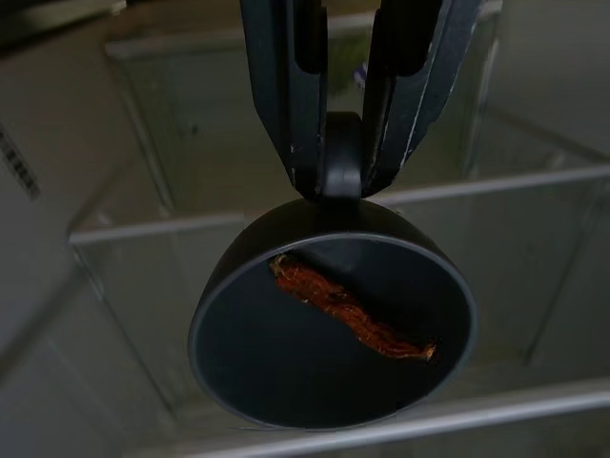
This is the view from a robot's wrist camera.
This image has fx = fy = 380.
Tell me the distance from the viewpoint to the reddish strip @ x=347, y=310. [centimeters] Format: JSON
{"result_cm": 16.1}

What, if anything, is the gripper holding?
It is holding a dark, round cup or bowl by its handle.

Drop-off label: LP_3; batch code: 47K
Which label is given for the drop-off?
The drop-off label is LP_3.

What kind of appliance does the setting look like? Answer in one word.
Refrigerator

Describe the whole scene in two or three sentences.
A dark gripper holds a dark, round cup or bowl with a wrinkled, reddish strip that looks like a dried chili inside it. Behind it are pale shelves and clear panels or drawers, which look like the inside of a refrigerator. The lighting is dim.

